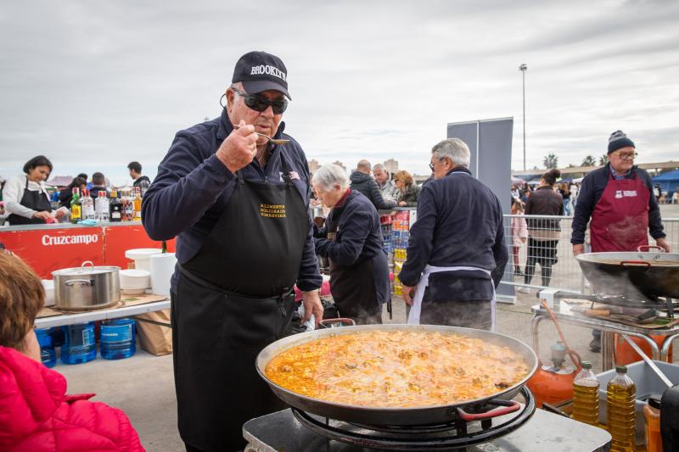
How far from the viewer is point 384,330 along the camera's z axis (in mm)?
2164

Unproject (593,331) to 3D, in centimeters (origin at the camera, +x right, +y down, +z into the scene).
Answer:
(323, 134, 597)

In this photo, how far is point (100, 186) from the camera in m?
11.3

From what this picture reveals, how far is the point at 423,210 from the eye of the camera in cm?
374

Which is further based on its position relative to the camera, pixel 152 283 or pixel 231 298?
pixel 152 283

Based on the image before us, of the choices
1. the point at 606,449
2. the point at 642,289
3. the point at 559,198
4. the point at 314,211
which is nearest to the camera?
the point at 606,449

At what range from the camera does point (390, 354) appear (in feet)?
6.40

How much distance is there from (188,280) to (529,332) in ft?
17.2

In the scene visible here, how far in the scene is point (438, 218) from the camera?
3.74 metres

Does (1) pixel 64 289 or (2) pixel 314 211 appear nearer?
(1) pixel 64 289

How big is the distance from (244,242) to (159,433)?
110 inches

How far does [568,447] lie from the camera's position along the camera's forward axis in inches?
57.5

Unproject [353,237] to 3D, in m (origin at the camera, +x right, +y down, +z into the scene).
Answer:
(0.13, 0.10, 4.27)

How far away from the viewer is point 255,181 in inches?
85.6

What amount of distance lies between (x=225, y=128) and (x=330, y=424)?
1.43 m

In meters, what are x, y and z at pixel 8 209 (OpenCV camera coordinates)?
(-4.85, -0.25, 6.89)

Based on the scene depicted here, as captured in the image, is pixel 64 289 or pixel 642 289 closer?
pixel 642 289

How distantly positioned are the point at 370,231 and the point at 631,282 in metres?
2.26

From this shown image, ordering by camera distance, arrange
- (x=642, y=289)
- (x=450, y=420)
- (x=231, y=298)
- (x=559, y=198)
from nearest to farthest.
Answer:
(x=450, y=420)
(x=231, y=298)
(x=642, y=289)
(x=559, y=198)

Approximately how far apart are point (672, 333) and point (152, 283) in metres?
4.04

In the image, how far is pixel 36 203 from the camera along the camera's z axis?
734 cm

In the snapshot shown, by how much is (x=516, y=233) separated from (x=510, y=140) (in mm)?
1698

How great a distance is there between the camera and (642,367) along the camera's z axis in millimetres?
2443
